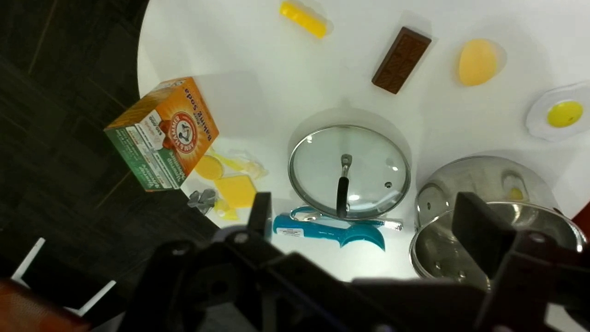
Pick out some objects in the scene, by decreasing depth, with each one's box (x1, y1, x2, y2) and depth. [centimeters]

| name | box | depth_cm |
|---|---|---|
| yellow square toy cheese | [214, 175, 256, 208] | 55.4 |
| blue ice cream scoop | [272, 207, 385, 251] | 54.9 |
| yellow toy egg | [195, 155, 224, 180] | 53.0 |
| glass pot lid | [289, 125, 410, 220] | 45.3 |
| orange baking soda box | [105, 77, 218, 191] | 36.9 |
| yellow plastic stick | [280, 1, 327, 39] | 36.1 |
| yellow toy egg | [547, 101, 584, 128] | 36.0 |
| toy fried egg | [525, 81, 590, 142] | 36.0 |
| metal pot | [410, 156, 586, 289] | 36.0 |
| yellow toy egg | [459, 39, 497, 86] | 35.5 |

